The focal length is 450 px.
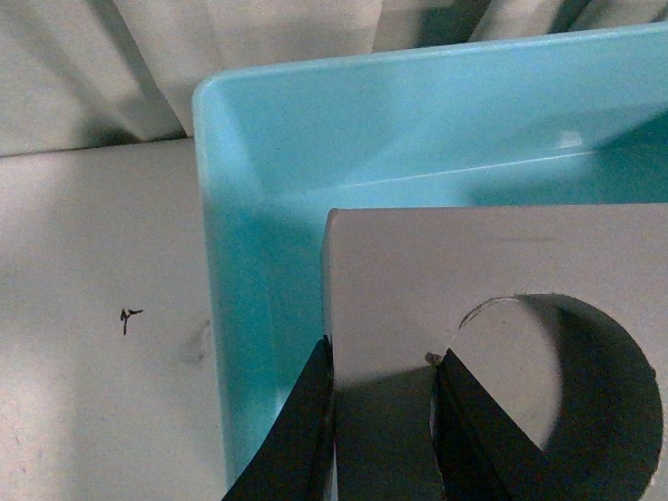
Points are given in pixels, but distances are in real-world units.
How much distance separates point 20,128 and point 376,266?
0.830 ft

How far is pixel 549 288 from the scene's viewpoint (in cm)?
9.5

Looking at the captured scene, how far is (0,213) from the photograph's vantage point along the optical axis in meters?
0.268

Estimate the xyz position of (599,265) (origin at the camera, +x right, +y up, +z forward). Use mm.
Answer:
(59, -3, 98)

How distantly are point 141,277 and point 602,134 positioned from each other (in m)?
0.298

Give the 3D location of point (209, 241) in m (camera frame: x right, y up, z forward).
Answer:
(-0.045, 0.003, 0.160)

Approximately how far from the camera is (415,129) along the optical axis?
0.239 m

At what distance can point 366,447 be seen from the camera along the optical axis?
8.6 centimetres

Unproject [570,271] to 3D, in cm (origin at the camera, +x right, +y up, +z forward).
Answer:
(5.2, -0.5, 9.7)

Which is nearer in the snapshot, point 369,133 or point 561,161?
point 369,133

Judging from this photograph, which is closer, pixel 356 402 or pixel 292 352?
pixel 356 402

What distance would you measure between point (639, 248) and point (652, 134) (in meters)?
0.251

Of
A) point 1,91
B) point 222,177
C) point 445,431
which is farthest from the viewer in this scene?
point 1,91

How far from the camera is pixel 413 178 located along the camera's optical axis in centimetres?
28.4

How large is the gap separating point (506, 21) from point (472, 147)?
7.5 cm

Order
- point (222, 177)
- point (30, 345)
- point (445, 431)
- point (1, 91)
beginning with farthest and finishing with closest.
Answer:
point (30, 345), point (1, 91), point (222, 177), point (445, 431)

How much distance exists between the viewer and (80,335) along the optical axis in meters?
0.246

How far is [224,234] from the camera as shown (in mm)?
173

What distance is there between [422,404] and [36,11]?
0.671 ft

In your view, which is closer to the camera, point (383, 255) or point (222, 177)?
point (383, 255)

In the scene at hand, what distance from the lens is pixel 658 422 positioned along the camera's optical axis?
0.094 metres

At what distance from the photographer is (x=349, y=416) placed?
0.285ft

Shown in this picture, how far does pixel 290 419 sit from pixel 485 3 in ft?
0.730
